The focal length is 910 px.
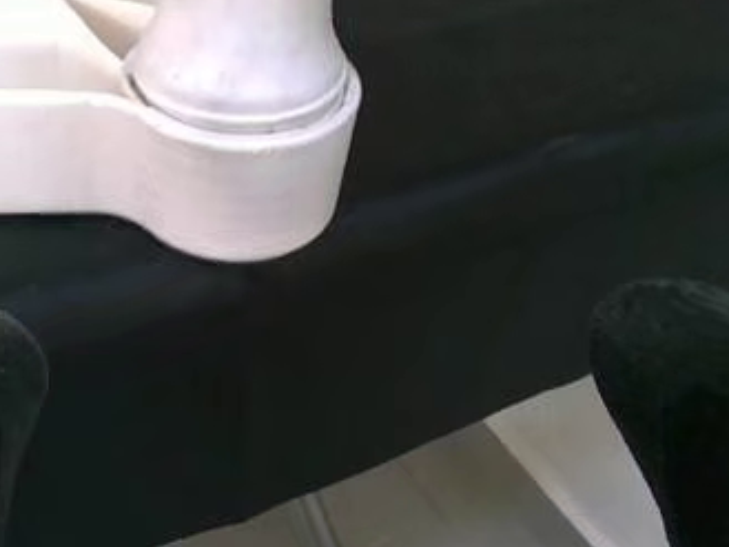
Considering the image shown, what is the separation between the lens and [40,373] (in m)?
0.095

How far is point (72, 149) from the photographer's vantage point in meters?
0.208

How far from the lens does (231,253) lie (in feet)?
0.716

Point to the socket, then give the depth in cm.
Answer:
[242, 145], 19.5 cm

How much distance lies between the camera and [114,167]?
8.24 inches

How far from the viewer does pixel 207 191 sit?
0.204 m

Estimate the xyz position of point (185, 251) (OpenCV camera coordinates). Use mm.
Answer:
(-45, -5, 218)

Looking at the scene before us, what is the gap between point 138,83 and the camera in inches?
7.94

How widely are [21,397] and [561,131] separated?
21.7 cm

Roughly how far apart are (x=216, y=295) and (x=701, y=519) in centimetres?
15.1

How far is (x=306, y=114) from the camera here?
7.82 inches

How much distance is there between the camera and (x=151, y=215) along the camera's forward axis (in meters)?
0.215

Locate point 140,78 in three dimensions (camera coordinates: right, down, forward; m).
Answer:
(-0.052, -0.045, 0.200)
